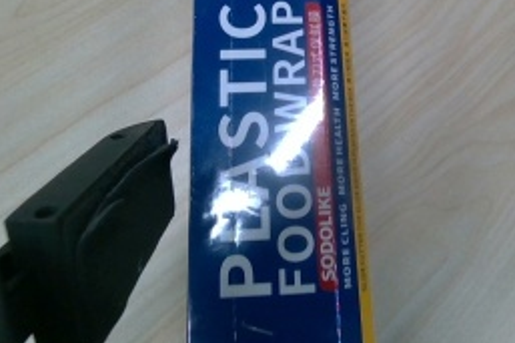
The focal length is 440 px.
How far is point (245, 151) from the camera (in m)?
0.122
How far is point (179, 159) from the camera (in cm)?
17.0
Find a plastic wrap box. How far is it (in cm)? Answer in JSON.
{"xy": [277, 133], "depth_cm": 12.5}
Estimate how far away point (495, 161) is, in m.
0.199
